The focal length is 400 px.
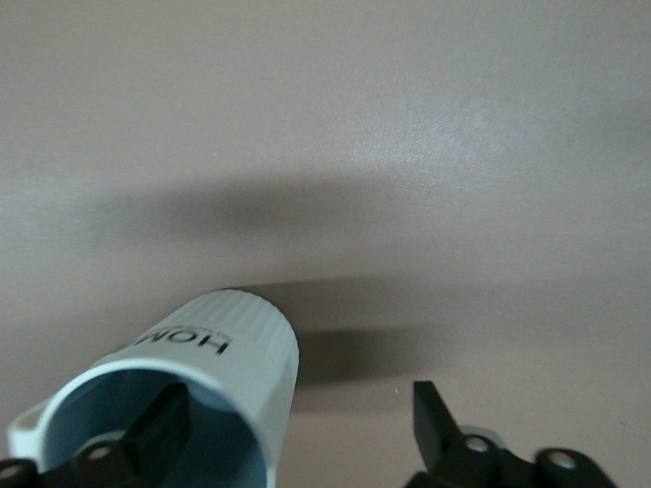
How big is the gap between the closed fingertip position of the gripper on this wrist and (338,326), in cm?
5.7

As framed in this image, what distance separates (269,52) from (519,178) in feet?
0.456

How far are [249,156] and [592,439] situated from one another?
0.244 m

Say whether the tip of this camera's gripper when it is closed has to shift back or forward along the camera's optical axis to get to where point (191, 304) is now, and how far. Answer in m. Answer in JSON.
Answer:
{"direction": "forward", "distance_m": 0.032}

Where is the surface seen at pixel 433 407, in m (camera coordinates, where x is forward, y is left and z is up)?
(0.127, -0.034, -0.052)

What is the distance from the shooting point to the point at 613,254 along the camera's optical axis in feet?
0.656

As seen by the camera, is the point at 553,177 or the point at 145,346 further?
the point at 553,177

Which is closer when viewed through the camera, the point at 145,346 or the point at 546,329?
the point at 145,346

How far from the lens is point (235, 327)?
0.170m

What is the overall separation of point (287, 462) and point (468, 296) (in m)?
0.143

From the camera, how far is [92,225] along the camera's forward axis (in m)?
0.213

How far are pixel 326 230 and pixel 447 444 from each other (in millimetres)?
121

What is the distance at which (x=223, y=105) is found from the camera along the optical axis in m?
0.198

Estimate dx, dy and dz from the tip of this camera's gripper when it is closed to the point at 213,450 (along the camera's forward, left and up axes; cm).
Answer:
(1.8, 4.3, -3.6)

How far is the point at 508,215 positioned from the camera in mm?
200

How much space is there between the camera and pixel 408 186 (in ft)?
0.656

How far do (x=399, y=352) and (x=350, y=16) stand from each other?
0.568 ft

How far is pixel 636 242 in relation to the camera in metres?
0.198

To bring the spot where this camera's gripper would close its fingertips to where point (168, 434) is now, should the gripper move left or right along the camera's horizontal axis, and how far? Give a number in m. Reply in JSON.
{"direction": "left", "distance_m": 0.043}

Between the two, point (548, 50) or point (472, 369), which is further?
point (472, 369)

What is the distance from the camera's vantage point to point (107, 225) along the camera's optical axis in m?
0.212

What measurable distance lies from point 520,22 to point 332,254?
0.470 ft

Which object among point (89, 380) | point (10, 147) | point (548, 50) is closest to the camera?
point (89, 380)

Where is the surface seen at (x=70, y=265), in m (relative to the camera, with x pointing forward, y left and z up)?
(0.218, 0.144, -0.011)

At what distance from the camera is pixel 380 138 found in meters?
0.197

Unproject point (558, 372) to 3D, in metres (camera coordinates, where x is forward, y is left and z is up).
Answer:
(0.213, -0.126, -0.069)

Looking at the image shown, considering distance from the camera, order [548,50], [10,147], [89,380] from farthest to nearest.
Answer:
[10,147] → [548,50] → [89,380]
